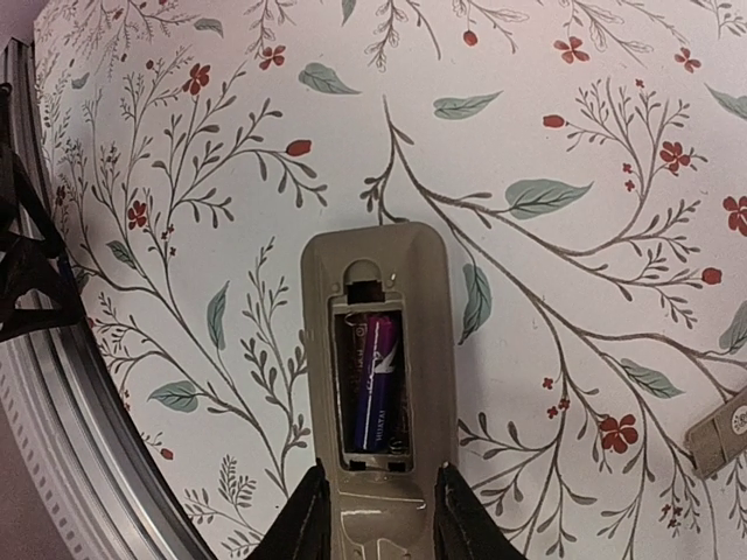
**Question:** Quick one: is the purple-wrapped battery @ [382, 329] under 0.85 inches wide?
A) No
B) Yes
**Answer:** B

